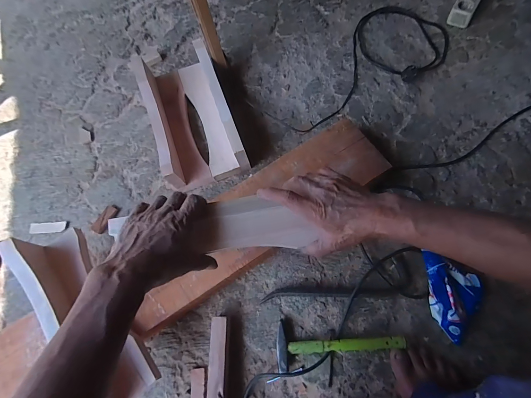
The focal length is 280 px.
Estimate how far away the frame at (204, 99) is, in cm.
65.4
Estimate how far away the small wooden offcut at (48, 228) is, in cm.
62.2
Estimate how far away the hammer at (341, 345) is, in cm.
52.1
